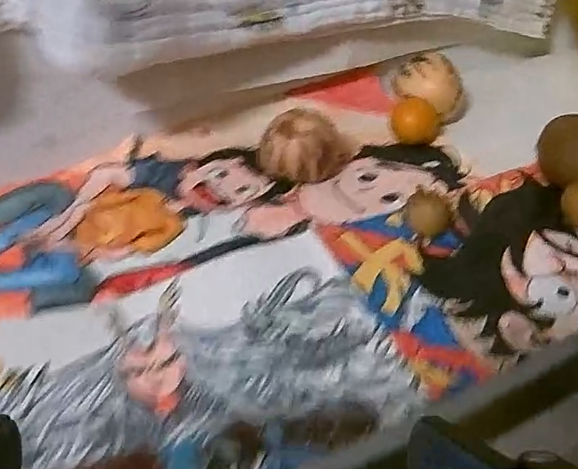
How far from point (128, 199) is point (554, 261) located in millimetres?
274

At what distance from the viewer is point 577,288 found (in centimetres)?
30.0

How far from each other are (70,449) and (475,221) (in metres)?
0.257

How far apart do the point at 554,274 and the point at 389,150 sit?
0.161m

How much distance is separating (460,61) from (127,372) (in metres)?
0.398

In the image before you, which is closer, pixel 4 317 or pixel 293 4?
pixel 4 317

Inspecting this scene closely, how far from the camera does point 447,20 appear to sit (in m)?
0.482

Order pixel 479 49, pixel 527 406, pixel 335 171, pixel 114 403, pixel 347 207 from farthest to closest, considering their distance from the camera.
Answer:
pixel 479 49 > pixel 335 171 > pixel 347 207 > pixel 114 403 > pixel 527 406

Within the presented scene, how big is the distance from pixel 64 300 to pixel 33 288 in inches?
0.97

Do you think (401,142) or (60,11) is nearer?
(60,11)

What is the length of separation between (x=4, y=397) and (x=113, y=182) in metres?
0.197

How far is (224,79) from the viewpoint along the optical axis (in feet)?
1.387

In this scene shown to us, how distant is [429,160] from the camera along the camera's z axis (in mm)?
412

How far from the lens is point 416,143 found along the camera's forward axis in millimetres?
427

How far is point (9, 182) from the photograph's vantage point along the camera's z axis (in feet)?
1.366

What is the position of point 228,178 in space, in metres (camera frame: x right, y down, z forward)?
(-0.041, -0.039, 0.415)

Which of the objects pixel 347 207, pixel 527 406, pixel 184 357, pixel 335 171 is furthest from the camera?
pixel 335 171

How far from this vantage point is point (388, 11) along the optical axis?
17.15 inches

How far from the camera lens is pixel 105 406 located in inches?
10.27

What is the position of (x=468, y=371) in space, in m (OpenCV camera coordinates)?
(0.084, 0.062, 0.267)

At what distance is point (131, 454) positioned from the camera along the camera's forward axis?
0.778 feet

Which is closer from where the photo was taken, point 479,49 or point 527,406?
point 527,406

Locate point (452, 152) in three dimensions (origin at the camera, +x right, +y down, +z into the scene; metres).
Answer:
(0.116, -0.058, 0.417)
